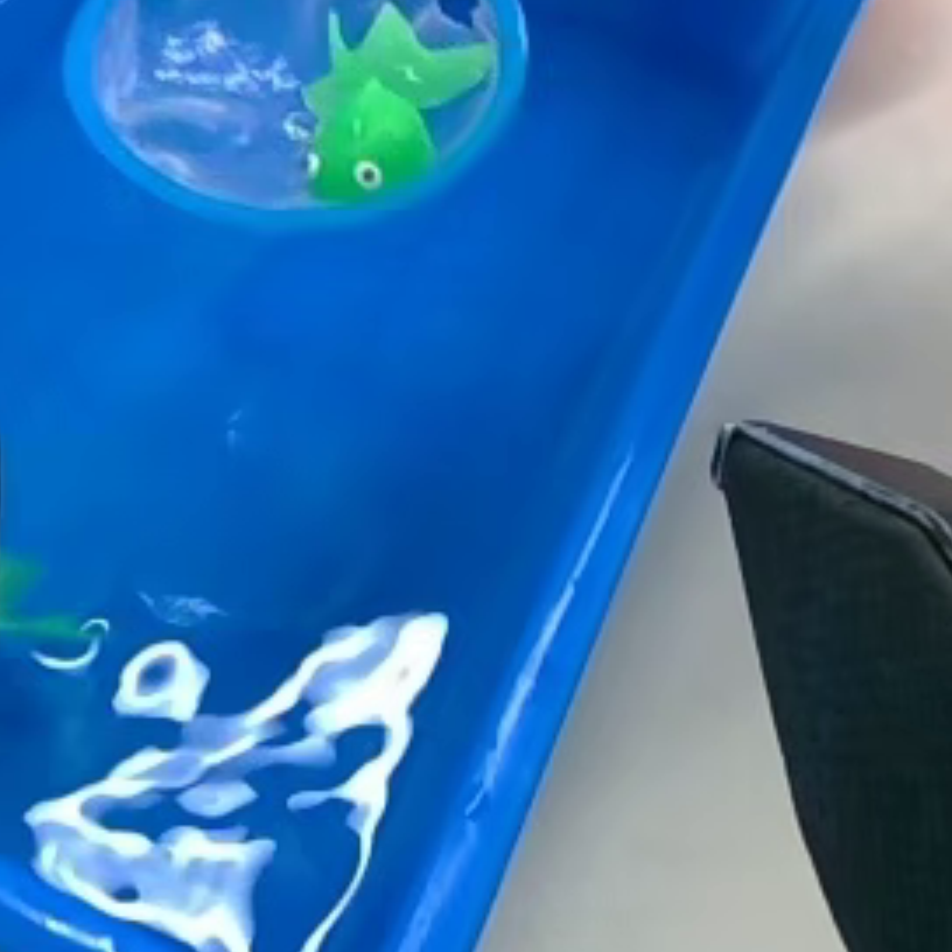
true width of the green fish at <372, 141>: 22 millimeters
camera range to the green fish at <372, 141>: 227 millimeters
